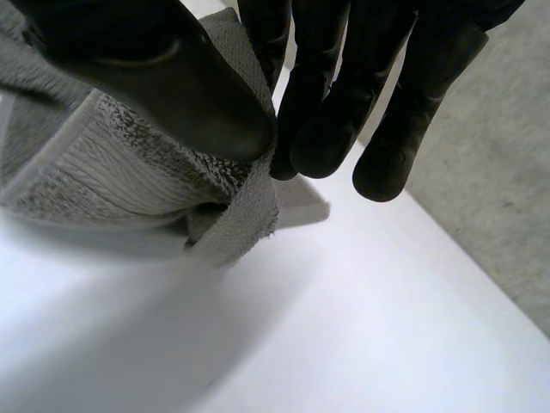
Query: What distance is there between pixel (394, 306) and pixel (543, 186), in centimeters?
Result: 37.9 cm
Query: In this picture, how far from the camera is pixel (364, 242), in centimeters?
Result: 40.6 cm
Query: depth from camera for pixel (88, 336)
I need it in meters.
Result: 0.173 m
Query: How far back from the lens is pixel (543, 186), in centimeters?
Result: 53.2 cm
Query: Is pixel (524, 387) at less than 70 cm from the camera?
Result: Yep
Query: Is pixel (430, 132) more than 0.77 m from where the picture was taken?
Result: Nope
